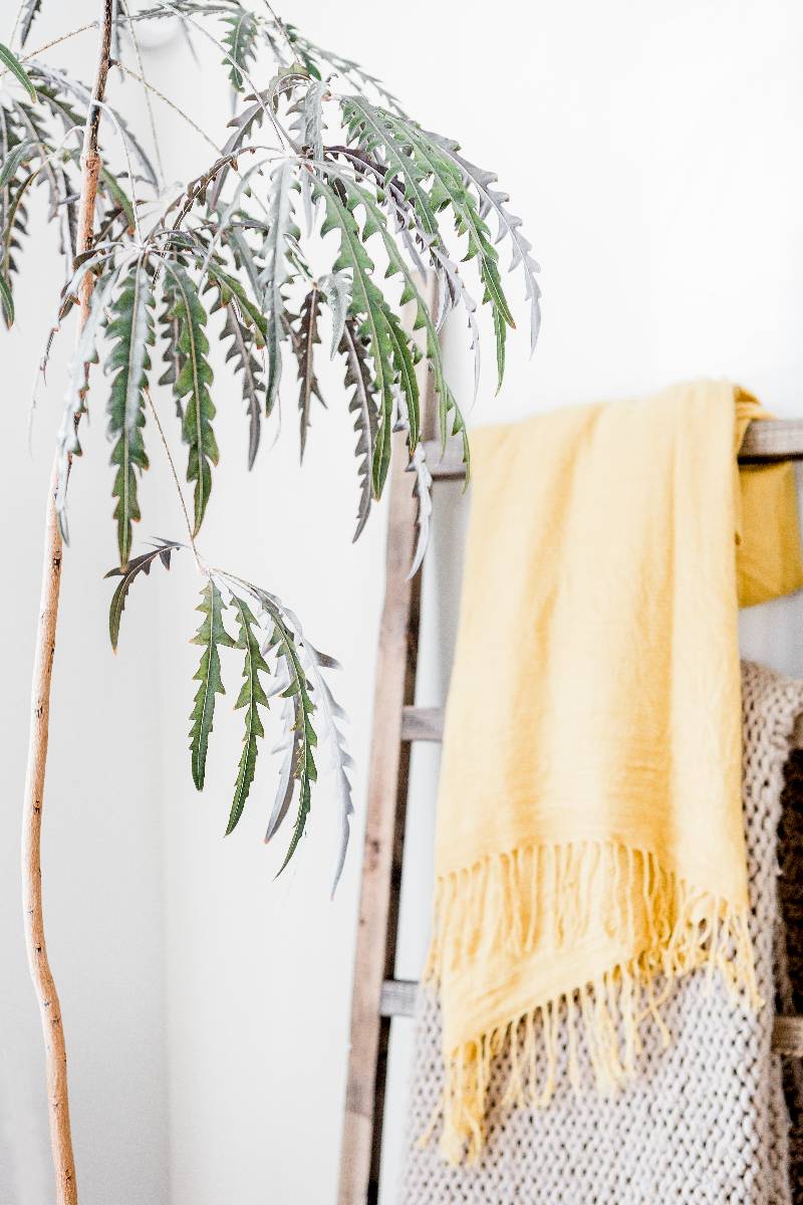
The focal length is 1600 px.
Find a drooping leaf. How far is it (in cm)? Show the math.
Location: (365, 315)
Opposite edges: (321, 174), (379, 494)
Span in the image = sqrt((379 - 321)^2 + (494 - 174)^2) = 325 px
True span: about 21.0 cm
Depth = focal length * true span / span in the image = 1600 * 21.0 / 325 = 103.4 cm
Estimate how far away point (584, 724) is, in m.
1.52
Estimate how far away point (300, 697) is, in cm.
112.9
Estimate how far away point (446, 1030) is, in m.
1.54
